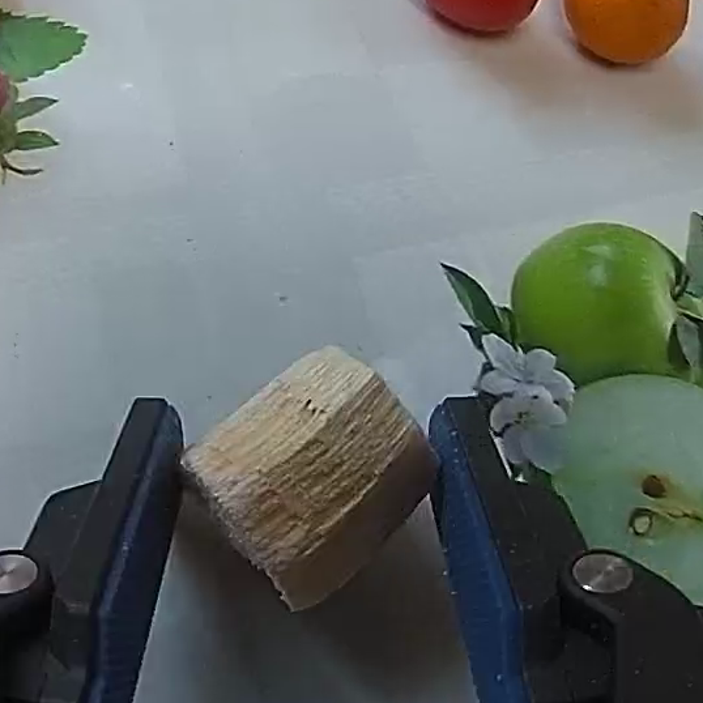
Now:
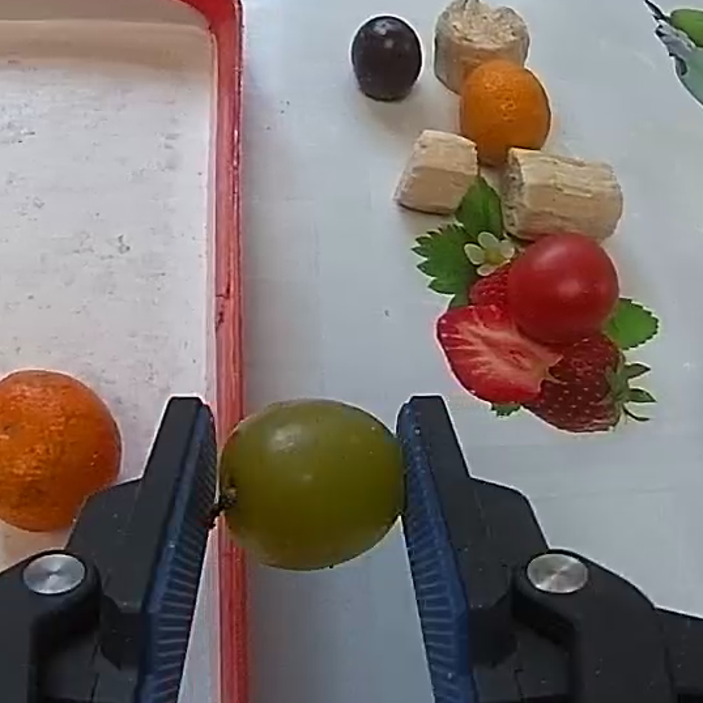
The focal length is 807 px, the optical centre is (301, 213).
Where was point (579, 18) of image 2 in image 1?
out of view
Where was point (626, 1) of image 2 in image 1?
out of view
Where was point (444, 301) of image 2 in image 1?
out of view
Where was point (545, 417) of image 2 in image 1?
out of view
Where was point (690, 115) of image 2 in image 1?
out of view
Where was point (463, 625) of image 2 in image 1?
on the gripper
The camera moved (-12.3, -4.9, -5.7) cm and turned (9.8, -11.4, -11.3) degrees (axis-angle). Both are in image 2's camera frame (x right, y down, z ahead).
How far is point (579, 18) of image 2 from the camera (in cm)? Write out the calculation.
In image 1: out of view, so can't triangulate
Depth by eye ≈ 34.4 cm
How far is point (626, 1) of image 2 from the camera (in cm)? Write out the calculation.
In image 1: out of view, so can't triangulate
Depth by eye ≈ 36.0 cm
